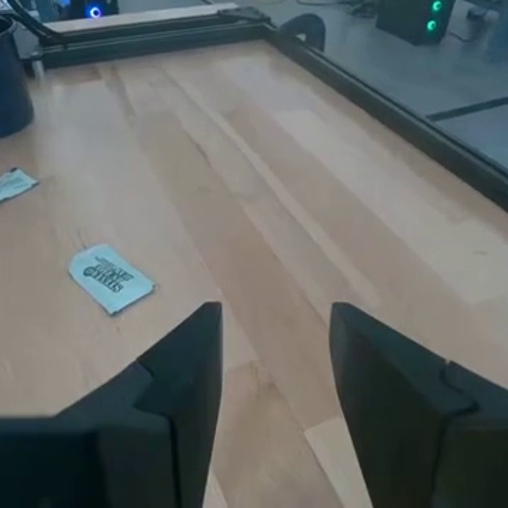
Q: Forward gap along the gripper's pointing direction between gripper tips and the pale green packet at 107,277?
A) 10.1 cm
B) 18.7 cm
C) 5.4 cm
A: B
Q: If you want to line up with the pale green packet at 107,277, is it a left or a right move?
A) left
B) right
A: A
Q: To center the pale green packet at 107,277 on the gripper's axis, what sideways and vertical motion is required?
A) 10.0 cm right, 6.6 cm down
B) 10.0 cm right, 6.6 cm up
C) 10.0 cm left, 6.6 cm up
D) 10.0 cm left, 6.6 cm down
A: D
